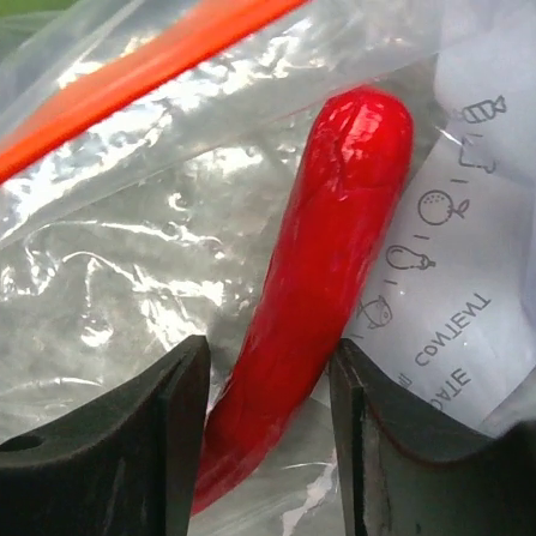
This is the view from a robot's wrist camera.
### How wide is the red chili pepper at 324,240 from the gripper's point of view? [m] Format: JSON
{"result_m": 0.022}

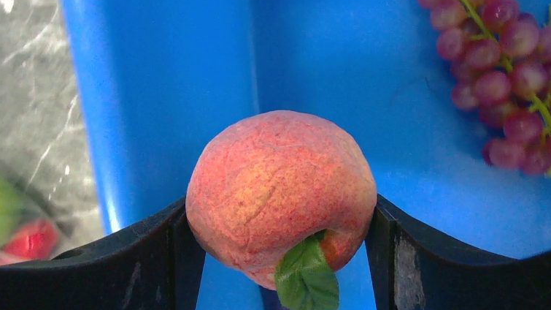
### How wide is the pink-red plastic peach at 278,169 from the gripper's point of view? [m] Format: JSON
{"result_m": 0.065}

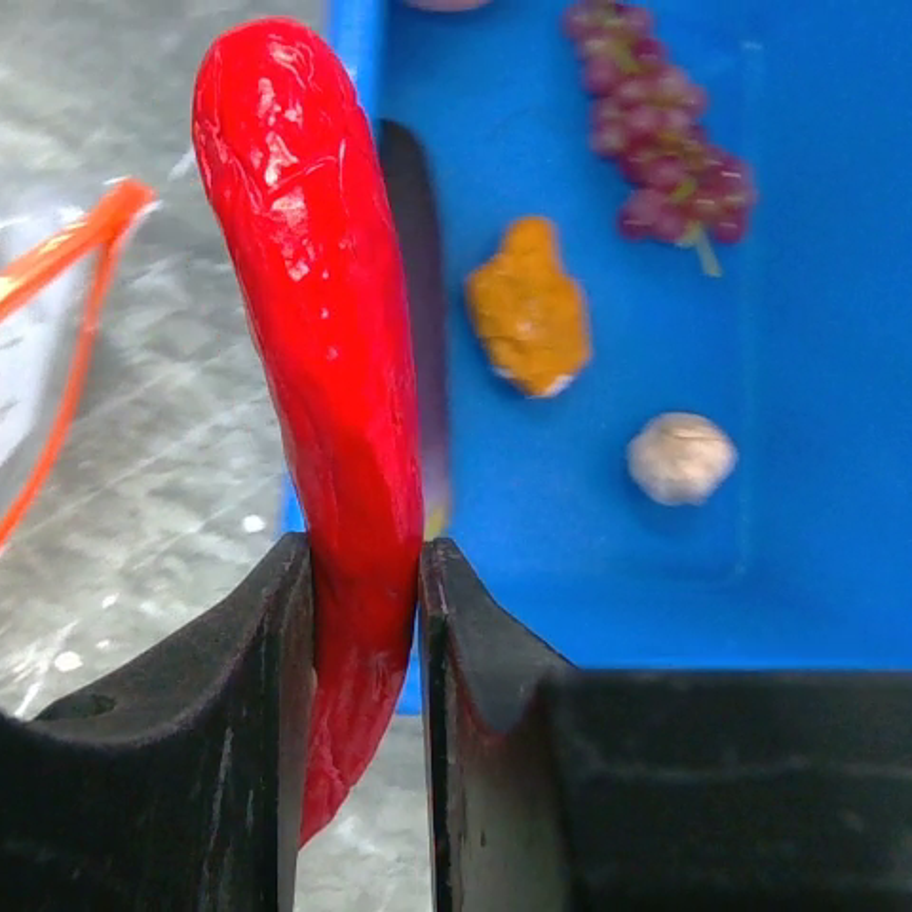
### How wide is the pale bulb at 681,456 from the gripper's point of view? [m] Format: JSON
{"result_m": 0.046}

